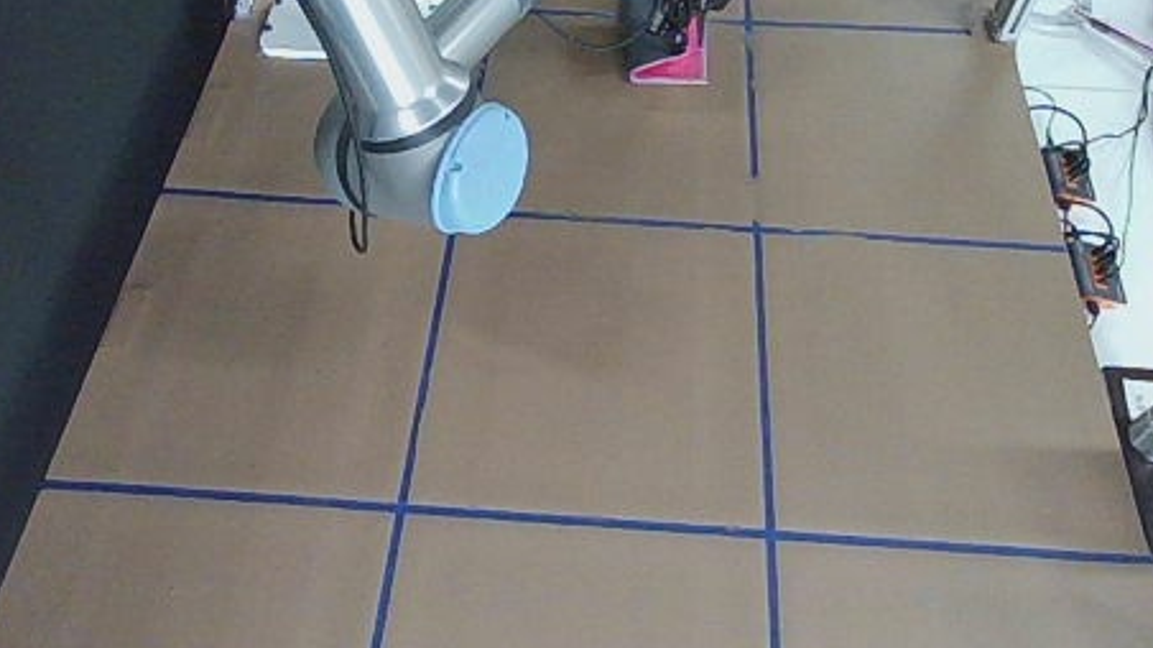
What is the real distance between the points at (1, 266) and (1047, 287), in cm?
125.3
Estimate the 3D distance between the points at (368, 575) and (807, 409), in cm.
51.8
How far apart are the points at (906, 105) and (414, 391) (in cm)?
80.7
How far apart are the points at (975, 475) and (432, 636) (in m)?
0.61
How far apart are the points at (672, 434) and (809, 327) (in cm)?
22.6
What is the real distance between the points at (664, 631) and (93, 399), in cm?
69.8
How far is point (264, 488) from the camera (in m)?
1.03
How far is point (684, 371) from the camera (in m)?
1.12
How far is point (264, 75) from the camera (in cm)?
139.6
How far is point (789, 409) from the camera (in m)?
1.09
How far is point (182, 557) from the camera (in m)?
0.99
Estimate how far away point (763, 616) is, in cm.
95.7
